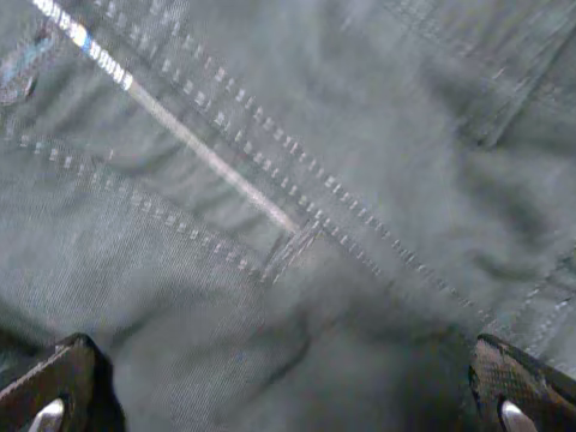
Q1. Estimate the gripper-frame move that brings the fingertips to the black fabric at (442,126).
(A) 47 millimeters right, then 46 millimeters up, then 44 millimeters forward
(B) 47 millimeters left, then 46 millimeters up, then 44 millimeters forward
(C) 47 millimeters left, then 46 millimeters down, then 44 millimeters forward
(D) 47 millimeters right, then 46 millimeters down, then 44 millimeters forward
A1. A

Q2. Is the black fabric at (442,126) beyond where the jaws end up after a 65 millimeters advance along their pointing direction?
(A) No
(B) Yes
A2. A

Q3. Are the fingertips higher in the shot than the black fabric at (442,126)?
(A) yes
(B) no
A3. B

